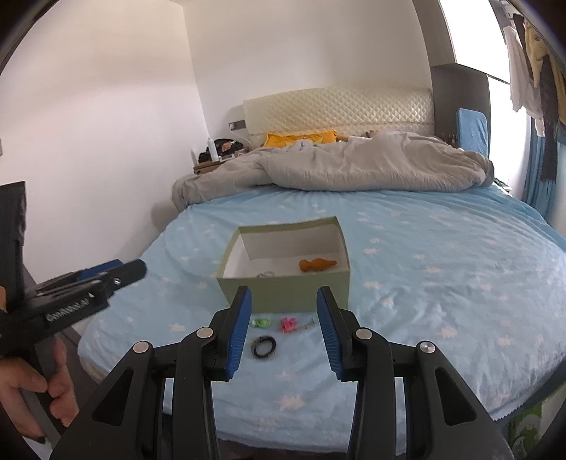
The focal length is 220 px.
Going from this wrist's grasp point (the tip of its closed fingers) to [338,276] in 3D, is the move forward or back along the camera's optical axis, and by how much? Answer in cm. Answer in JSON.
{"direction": "forward", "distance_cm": 21.5}

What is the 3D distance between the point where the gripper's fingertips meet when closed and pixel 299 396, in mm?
246

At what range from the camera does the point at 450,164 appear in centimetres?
72.0

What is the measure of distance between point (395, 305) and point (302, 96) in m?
1.782

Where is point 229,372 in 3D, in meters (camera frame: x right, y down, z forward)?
(-0.019, 0.049, 0.066)

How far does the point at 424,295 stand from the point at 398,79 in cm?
193.2

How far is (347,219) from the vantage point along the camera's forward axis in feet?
2.173

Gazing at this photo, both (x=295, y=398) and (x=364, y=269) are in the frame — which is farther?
(x=364, y=269)

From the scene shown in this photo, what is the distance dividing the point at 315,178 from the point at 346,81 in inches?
53.05

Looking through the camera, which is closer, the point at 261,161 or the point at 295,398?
the point at 295,398

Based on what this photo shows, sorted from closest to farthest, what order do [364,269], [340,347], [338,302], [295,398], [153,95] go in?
[340,347], [295,398], [338,302], [364,269], [153,95]

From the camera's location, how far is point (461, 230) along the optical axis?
49.1 cm

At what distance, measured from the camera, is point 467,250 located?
42.3cm

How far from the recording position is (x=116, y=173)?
99.2 cm

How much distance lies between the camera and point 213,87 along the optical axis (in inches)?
66.80

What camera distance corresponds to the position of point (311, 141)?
4.809ft

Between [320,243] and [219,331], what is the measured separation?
0.454 m

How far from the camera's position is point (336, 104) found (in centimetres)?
154.2

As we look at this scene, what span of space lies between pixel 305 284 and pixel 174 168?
1.586 meters

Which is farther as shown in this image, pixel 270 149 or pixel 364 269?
pixel 270 149

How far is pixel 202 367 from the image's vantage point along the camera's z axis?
0.060 meters

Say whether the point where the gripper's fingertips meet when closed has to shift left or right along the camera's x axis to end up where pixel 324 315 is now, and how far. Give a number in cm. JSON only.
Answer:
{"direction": "right", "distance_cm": 1.9}

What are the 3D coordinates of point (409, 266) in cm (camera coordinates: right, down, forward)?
(30.2, 7.2, 44.2)

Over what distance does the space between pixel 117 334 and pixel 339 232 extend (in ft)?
1.995

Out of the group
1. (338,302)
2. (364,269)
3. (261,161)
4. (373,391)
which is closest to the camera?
(373,391)

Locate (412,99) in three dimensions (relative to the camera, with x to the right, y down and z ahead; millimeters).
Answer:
(1139, -1179, 1341)

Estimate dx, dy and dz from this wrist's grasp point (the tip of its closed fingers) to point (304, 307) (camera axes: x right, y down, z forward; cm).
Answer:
(4.4, 9.9, 26.7)
